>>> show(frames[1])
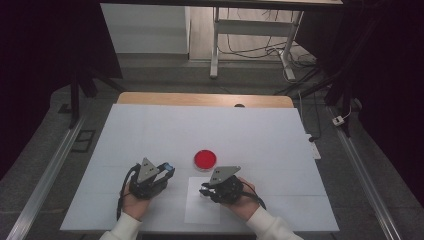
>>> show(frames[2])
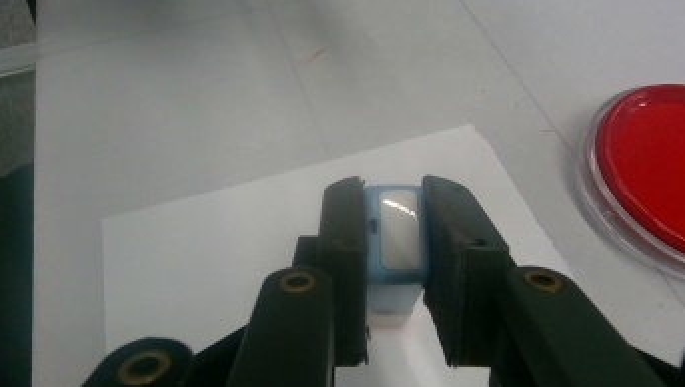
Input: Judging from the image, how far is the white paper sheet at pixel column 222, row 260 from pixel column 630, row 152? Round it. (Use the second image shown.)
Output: 15cm
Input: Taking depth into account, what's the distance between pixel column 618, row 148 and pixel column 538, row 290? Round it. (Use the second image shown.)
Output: 12cm
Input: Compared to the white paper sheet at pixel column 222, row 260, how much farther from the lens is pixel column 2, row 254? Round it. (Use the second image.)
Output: 9cm
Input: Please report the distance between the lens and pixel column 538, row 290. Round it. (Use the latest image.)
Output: 6cm
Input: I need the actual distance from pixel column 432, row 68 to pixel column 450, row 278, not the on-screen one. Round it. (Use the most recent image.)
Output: 14cm
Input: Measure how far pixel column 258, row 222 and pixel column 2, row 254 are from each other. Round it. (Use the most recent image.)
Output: 18cm
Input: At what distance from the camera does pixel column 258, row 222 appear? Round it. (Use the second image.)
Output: 15cm
